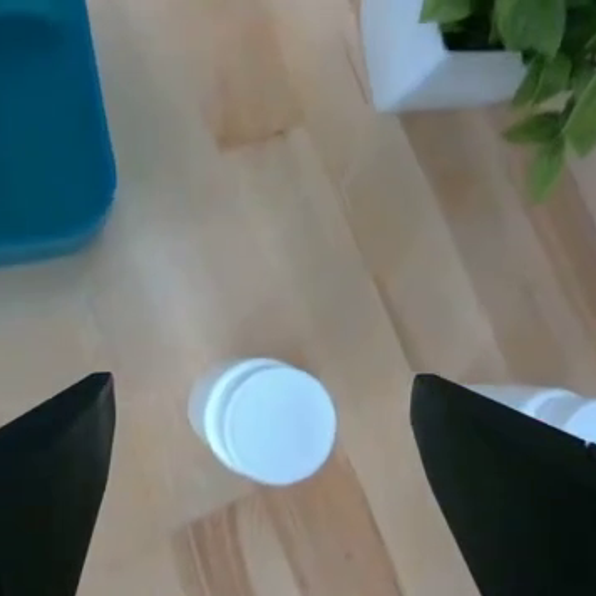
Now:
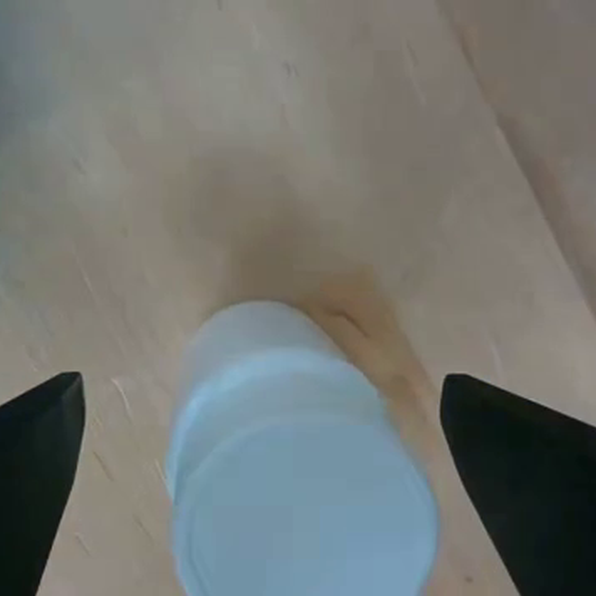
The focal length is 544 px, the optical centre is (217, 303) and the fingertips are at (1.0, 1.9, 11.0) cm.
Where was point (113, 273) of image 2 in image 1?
[164, 332]
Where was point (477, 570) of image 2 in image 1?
[357, 547]
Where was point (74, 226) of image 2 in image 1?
[147, 302]
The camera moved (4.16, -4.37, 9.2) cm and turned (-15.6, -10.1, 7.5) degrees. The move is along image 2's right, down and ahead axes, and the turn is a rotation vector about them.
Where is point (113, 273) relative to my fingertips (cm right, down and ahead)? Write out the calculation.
Same point in image 1: (164, 332)
Lens distortion: small
Without the rotation = (164, 332) rotated by (15.6, 10.1, -7.5) degrees = (255, 183)
Disparity in x = 255 - 113 = 142 px
Pixels from centre = 255 - 217 = 38 px
Depth = (focal length · move right - pixels from centre · move ahead) / disparity = (544 · 4.16 - 38 · 9.2) / 142 = (2263.04 - 349.6) / 142 = 1913.44 / 142 = 13.5 cm
Right of the camera = (x - centre x) · depth / focal length = (113 - 217) · 13.5 / 544 = -2.6 cm
Down from the camera = (y - centre y) · depth / focal length = (273 - 303) · 13.5 / 544 = -0.7 cm
From the fingertips = (right, down, depth) - fingertips = (-2.6, -0.7, 13.5) - (1.0, 1.9, 11.0) = (-3.6, -2.6, 2.5) cm
If I closed now, would that point be between the fingertips? no
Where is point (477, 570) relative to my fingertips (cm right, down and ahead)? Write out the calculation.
Same point in image 1: (357, 547)
Lens distortion: small
Without the rotation = (357, 547) rotated by (15.6, 10.1, -7.5) degrees = (472, 369)
Disparity in y = 369 - 570 = -201 px
Pixels from centre = 369 - 303 = 66 px
Depth = (focal length · move down - pixels from centre · move ahead) / disparity = (544 · (-4.37) - 66 · 9.2) / (-201) = (-2377.28 - 607.2) / (-201) = -2984.48 / (-201) = 14.8 cm
Right of the camera = (x - centre x) · depth / focal length = (477 - 217) · 14.8 / 544 = 7.1 cm
Down from the camera = (y - centre y) · depth / focal length = (570 - 303) · 14.8 / 544 = 7.3 cm
From the fingertips = (right, down, depth) - fingertips = (7.1, 7.3, 14.8) - (1.0, 1.9, 11.0) = (6.1, 5.4, 3.8) cm
If I closed now, would that point be between the fingertips? no
